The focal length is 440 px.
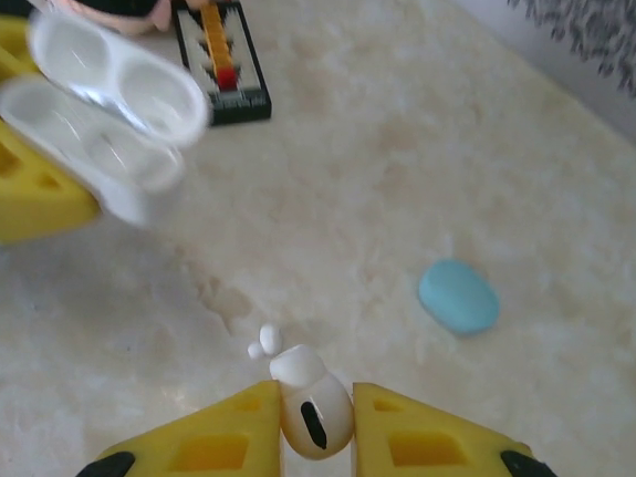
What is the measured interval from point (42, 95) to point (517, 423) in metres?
0.331

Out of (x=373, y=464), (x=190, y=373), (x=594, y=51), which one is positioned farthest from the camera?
(x=594, y=51)

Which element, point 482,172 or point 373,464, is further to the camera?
point 482,172

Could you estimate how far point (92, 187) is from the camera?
13.4 centimetres

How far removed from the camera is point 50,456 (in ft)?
0.821

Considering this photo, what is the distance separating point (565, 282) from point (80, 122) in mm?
369

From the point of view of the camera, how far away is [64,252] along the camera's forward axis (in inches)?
12.08

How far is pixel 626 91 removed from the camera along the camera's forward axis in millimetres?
432

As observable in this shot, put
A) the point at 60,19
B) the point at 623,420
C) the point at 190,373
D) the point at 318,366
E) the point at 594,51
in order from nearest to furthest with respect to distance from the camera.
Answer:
the point at 318,366 < the point at 60,19 < the point at 190,373 < the point at 623,420 < the point at 594,51

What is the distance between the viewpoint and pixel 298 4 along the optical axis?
47.1 cm

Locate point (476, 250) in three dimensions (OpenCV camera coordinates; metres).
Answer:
(0.131, 0.010, 0.363)

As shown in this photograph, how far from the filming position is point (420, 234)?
1.186 feet

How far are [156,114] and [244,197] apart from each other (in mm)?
220

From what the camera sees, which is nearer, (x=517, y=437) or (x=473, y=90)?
(x=517, y=437)

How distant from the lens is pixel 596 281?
0.368m

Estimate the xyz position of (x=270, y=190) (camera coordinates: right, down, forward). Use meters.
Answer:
(-0.039, -0.039, 0.358)

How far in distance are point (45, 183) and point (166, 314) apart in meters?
0.182

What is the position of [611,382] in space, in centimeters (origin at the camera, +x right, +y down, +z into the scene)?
(22.2, 10.9, 32.8)

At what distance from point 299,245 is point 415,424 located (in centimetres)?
27.1

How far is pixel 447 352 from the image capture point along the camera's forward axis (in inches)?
12.54

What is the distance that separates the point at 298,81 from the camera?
16.49 inches
